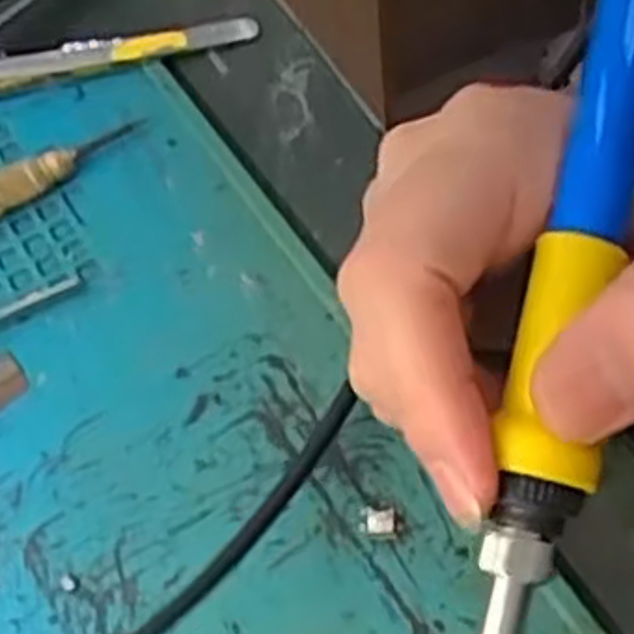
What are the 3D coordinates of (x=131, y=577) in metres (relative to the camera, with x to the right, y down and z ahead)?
(-0.043, 0.061, 0.266)

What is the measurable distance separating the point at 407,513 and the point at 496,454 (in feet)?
0.241

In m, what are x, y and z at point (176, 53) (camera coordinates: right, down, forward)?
(-0.041, -0.077, 0.342)

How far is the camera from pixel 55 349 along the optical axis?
29.7cm

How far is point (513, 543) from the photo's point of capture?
0.199 meters

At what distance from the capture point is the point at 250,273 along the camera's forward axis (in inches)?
11.97

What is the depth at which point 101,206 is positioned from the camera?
320 millimetres

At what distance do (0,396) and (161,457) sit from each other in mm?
45

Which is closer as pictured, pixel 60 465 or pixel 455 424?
pixel 455 424

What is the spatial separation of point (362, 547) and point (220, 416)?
0.162 feet

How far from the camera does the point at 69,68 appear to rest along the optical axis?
0.336 m

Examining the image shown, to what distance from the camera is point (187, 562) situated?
0.267m

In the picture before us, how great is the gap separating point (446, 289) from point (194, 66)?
168mm

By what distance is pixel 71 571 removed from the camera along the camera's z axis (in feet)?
0.879

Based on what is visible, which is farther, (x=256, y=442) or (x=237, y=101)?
(x=237, y=101)

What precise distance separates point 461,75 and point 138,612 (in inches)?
44.36

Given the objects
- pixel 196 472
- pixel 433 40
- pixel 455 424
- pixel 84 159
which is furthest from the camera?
pixel 433 40

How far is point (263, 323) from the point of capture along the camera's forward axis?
0.296m

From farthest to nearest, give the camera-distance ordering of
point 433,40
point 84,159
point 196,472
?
point 433,40
point 84,159
point 196,472

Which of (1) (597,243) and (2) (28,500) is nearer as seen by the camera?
(1) (597,243)

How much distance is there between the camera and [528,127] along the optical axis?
212 mm

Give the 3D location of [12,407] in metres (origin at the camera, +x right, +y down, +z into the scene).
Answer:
(-0.076, 0.023, 0.291)
